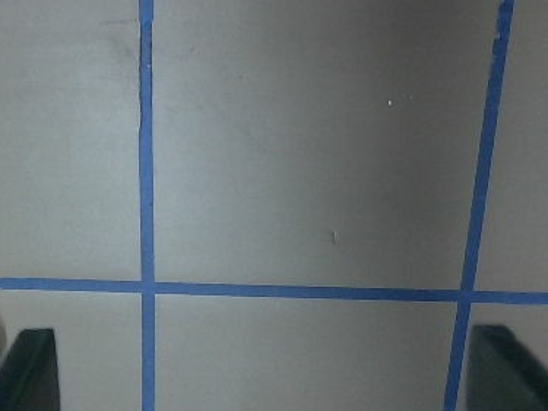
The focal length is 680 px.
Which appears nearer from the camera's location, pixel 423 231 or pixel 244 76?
pixel 244 76

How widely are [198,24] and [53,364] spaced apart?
35.2cm

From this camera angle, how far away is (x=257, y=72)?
1.533 ft

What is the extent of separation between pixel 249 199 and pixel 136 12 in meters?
0.154

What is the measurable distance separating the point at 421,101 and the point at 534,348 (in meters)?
0.219

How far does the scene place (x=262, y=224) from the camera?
50.6 cm

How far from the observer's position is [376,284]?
1.732 feet

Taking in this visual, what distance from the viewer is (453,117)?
487mm

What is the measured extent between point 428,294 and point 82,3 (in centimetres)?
33.0

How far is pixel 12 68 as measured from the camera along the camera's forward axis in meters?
0.456

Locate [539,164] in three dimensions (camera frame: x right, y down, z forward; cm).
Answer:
(18.8, -3.0, 50.2)

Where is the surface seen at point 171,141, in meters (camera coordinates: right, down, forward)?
(-0.073, -0.046, 0.480)

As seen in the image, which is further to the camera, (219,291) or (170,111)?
(219,291)

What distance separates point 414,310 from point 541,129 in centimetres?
16.1

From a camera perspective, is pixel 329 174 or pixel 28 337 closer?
pixel 28 337

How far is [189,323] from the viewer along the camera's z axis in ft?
1.742

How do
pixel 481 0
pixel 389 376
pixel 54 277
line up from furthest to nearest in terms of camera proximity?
pixel 389 376 → pixel 54 277 → pixel 481 0

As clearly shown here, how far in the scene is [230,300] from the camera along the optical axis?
526mm

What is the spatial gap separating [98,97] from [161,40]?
6.0 centimetres

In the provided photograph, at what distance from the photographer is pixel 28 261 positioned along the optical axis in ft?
1.659

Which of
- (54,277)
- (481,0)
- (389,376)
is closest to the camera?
(481,0)

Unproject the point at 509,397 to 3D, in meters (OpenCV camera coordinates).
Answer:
(0.042, 0.034, 0.129)

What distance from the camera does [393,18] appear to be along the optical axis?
0.461 m
